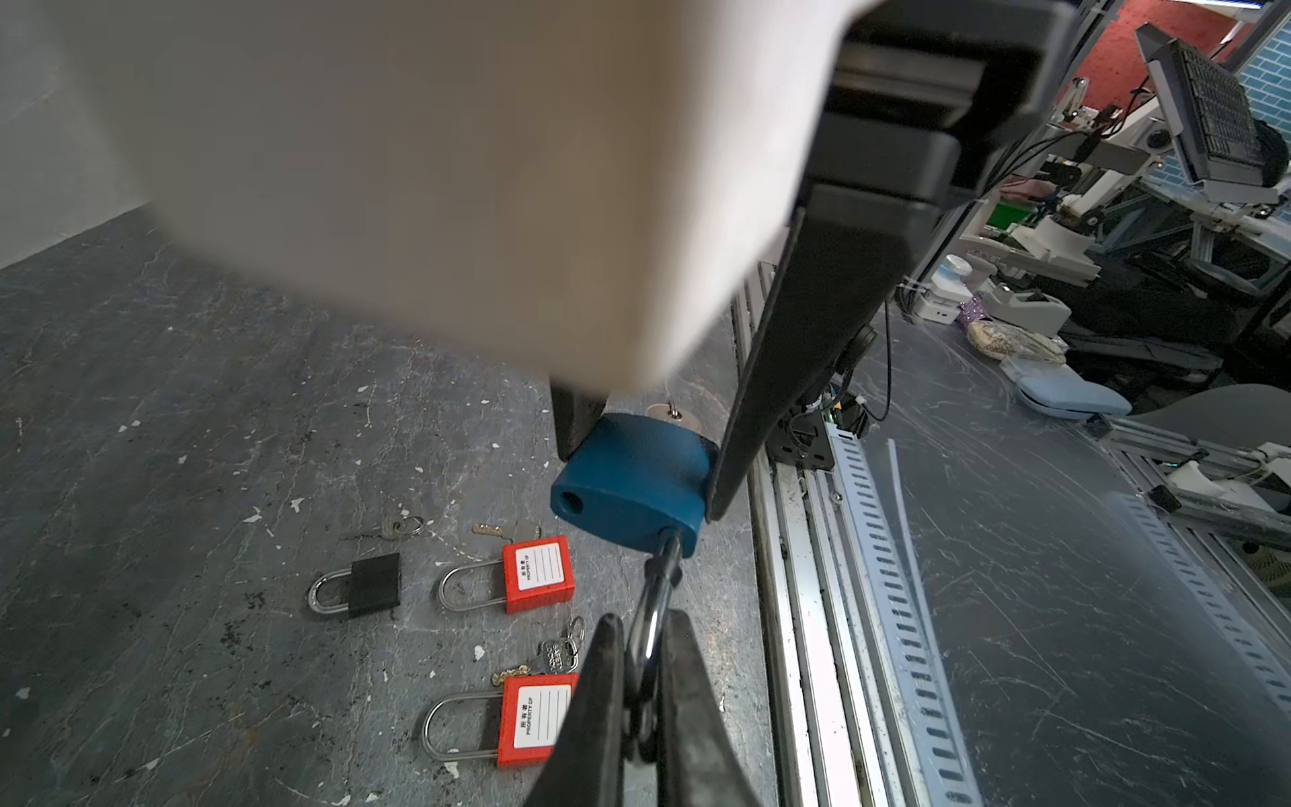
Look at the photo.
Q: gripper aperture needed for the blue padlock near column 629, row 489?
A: 3.6 cm
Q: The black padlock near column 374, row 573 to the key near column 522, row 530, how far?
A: 9.8 cm
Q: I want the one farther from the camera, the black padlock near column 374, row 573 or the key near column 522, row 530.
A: the key
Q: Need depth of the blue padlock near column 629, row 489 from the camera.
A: 10.9 cm
